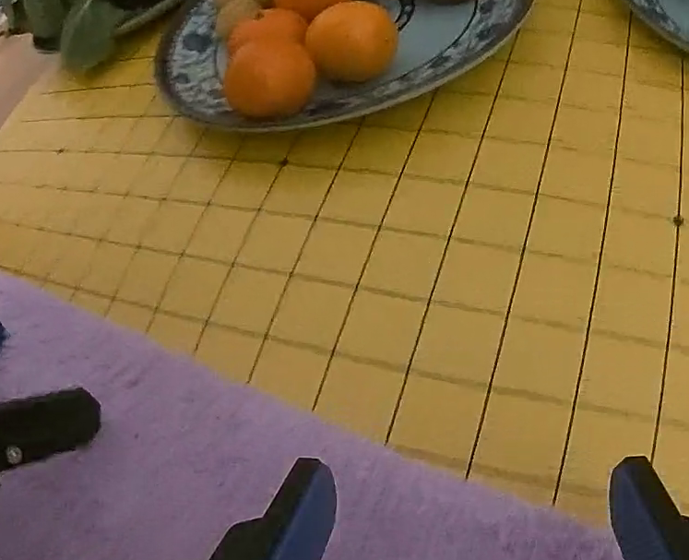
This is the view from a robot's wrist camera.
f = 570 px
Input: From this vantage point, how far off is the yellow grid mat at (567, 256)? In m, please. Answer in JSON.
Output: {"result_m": 0.162}
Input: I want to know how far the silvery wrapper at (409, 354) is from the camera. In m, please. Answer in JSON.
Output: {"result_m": null}
